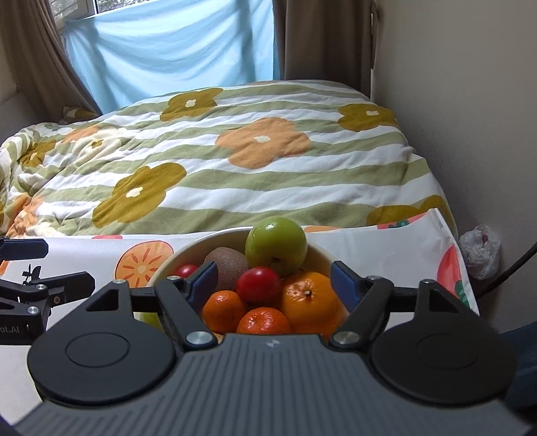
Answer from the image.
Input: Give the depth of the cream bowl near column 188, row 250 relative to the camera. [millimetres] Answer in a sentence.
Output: Measured from the camera, the cream bowl near column 188, row 250 is 237 mm away.
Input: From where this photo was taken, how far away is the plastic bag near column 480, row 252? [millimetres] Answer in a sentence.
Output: The plastic bag near column 480, row 252 appears at a camera distance of 511 mm.
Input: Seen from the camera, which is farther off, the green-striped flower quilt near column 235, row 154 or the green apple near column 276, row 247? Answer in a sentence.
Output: Comparing the green apple near column 276, row 247 and the green-striped flower quilt near column 235, row 154, the more distant object is the green-striped flower quilt.
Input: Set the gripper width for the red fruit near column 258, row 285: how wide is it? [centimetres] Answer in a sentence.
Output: To grasp the red fruit near column 258, row 285, the gripper must open about 3.3 cm.
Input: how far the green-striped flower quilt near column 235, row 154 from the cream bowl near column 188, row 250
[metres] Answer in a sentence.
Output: The segment joining the green-striped flower quilt near column 235, row 154 and the cream bowl near column 188, row 250 has a length of 0.505 m.
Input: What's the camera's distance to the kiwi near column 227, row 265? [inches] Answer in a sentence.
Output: The depth of the kiwi near column 227, row 265 is 8.5 in.
